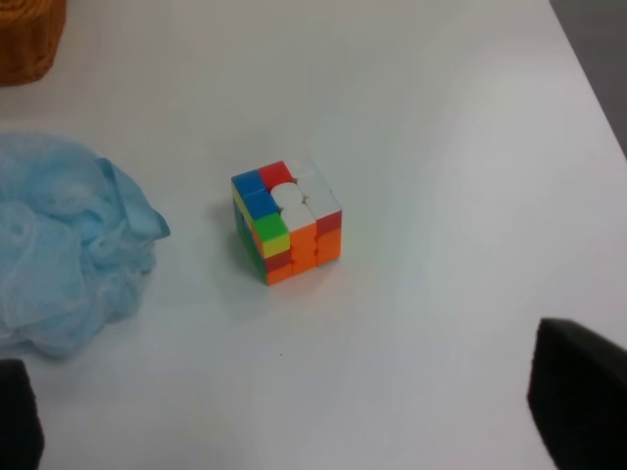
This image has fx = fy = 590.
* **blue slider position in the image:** no blue slider in view
